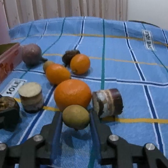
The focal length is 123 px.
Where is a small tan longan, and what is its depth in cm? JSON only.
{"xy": [76, 116], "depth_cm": 10.9}
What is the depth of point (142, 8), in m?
1.844
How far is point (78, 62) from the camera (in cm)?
21.5
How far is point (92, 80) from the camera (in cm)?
21.1
